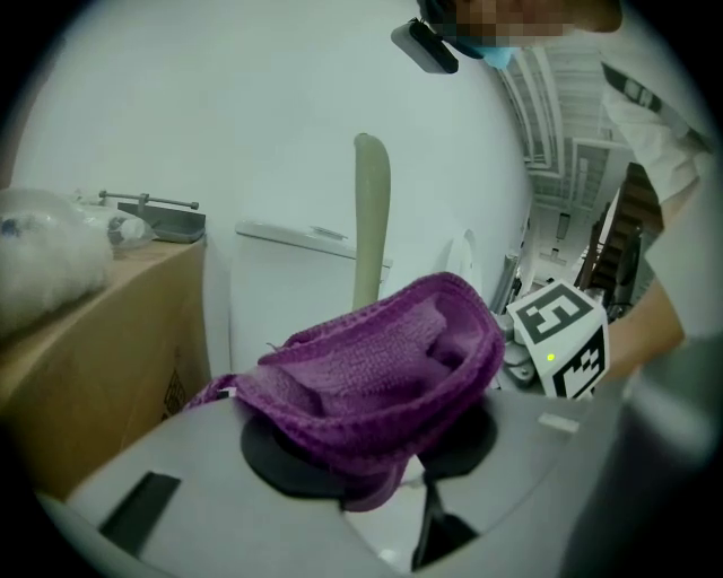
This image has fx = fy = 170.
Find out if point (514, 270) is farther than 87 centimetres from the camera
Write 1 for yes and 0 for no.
1
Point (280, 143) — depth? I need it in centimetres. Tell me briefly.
The camera is separated from point (280, 143) by 36.4 centimetres.
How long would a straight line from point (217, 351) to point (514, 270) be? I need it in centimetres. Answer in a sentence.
Measured in 3D, the distance from point (217, 351) to point (514, 270) is 270.6 centimetres.
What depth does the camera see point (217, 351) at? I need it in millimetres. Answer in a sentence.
In this image, the depth of point (217, 351) is roughly 441 millimetres.
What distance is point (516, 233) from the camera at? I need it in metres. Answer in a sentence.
The estimated depth of point (516, 233) from the camera is 1.818 metres.
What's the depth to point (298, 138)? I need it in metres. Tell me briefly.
The distance between the lens and point (298, 138) is 0.381 metres.
